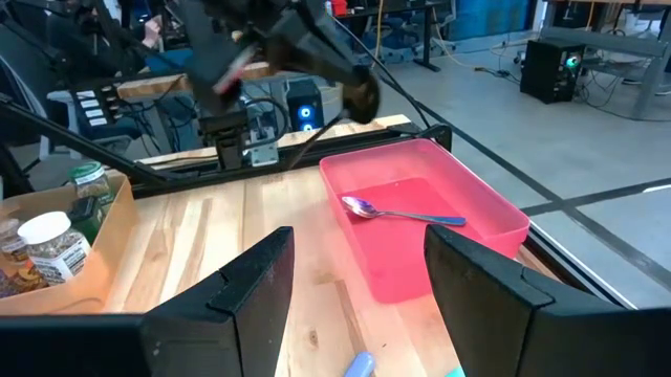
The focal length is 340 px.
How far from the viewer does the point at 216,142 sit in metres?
0.612

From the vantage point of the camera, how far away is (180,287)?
0.428m

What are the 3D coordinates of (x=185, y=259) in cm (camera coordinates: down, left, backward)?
(9.9, 21.2, -47.4)

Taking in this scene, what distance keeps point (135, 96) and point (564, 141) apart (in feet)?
8.961

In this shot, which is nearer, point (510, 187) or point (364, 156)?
point (364, 156)

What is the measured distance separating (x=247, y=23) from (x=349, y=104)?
101mm

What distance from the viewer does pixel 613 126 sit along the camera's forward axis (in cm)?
259.3

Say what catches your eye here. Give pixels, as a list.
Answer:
- blue handle (442, 220)

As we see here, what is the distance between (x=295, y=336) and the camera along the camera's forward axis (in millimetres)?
354

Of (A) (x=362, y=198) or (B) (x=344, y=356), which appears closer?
(B) (x=344, y=356)

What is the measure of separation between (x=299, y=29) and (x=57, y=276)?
1.287 ft

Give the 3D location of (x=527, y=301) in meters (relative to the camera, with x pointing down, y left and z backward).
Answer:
(0.021, -0.036, -0.064)

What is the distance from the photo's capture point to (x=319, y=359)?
0.330m

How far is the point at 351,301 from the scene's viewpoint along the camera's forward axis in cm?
38.7

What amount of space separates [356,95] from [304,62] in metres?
0.050

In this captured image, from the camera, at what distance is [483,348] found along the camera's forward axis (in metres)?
0.078

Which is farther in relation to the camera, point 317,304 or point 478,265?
point 317,304

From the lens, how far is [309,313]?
0.377 meters
